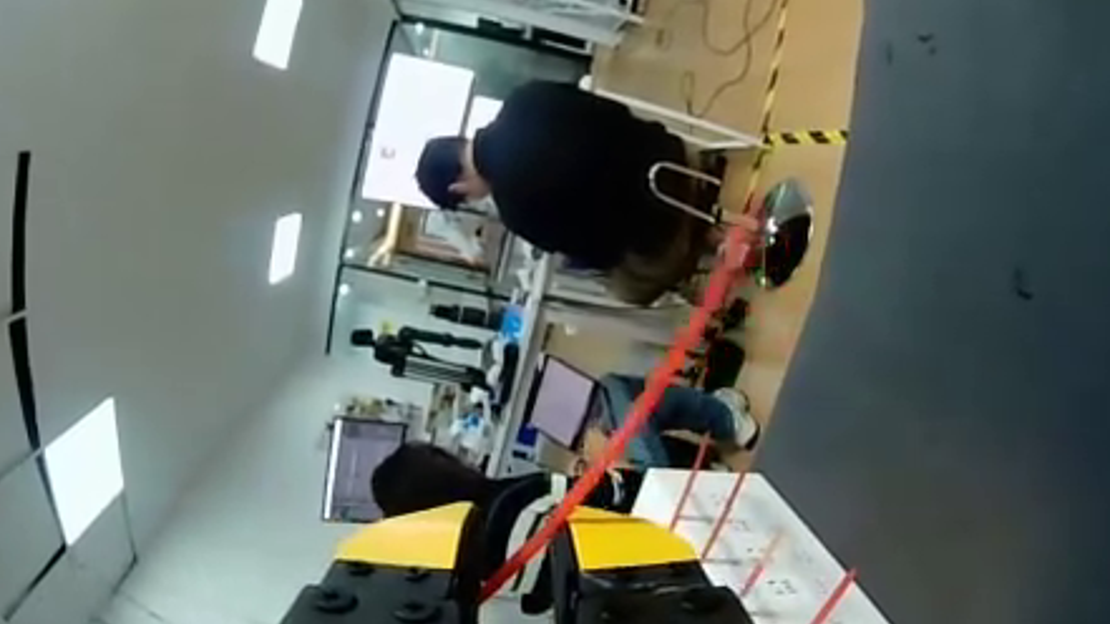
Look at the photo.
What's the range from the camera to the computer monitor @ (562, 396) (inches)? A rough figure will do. approx. 64 inches
